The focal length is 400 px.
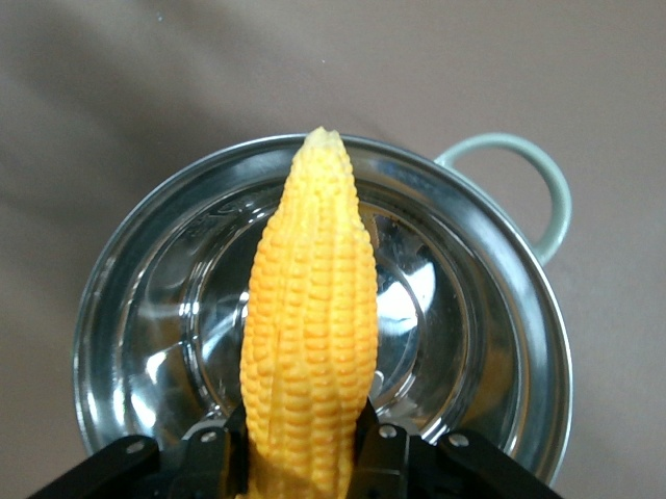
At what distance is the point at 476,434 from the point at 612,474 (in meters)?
0.293

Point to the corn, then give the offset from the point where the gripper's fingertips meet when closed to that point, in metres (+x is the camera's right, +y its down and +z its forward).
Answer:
[310, 323], offset (0.004, -0.039, -0.047)

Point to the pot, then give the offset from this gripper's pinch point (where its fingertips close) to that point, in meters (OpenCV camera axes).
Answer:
(147,344), offset (-0.092, -0.008, 0.055)

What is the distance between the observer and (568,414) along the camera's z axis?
183 millimetres

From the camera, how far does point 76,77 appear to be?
0.330 m

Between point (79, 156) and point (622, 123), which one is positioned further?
point (79, 156)

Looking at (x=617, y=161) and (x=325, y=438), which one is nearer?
(x=325, y=438)

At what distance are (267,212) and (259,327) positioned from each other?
0.122 meters

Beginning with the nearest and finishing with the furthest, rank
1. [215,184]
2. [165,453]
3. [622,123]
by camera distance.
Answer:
[165,453] < [215,184] < [622,123]

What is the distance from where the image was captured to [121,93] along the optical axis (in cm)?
32.7

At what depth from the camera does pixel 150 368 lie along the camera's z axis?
219 millimetres

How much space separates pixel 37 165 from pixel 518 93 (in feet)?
1.290

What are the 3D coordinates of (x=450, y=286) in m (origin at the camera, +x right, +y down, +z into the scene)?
(0.070, 0.022, 0.247)

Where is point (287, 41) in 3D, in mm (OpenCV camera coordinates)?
(-37, -164, 312)

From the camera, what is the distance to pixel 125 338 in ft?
0.682

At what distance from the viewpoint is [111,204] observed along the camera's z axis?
1.092 feet

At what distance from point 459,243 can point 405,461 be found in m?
0.125

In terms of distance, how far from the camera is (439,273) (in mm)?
251

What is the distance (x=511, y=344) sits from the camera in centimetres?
20.1
